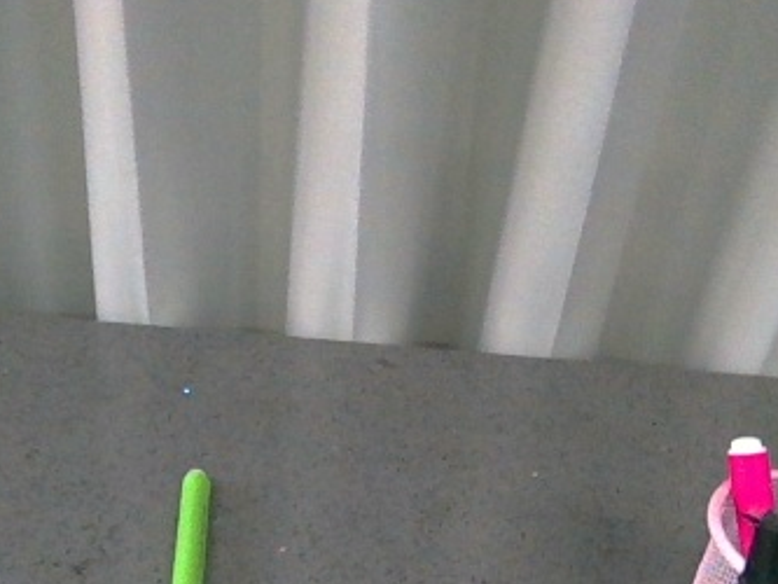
> Along the approach direction, how far must the gripper still advance to reach the pink pen?
A. 37.5 centimeters
B. 20.4 centimeters
C. 69.0 centimeters
D. 11.1 centimeters
B.
> Must the jaws be moved left so they line up with the pink pen?
A. Yes
B. No
B.
